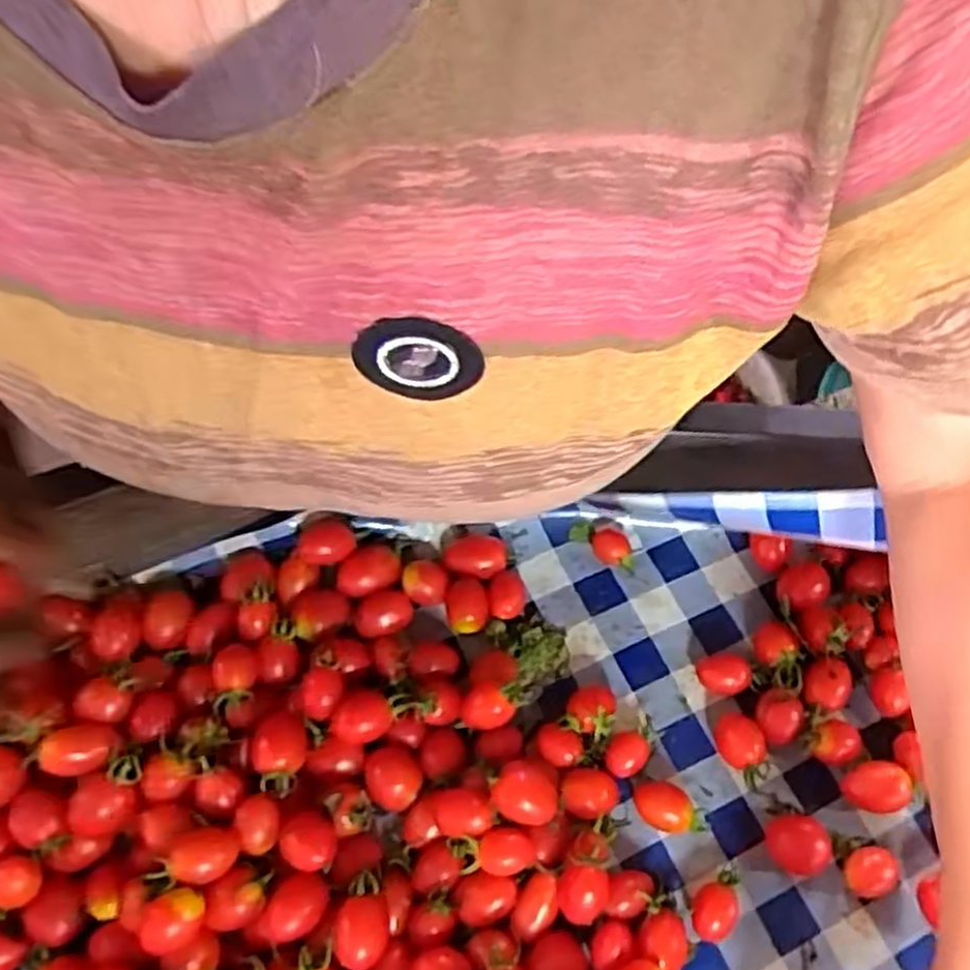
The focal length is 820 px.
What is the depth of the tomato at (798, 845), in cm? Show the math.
Endpoints: (765, 845), (833, 845)
Actual size ≈ 3.4 cm
Size in pixels = 833 − 765 = 68 px
Depth = focal length × actual size ÷ size in pixels = 820 × 3.4 ÷ 68 = 41.0 cm
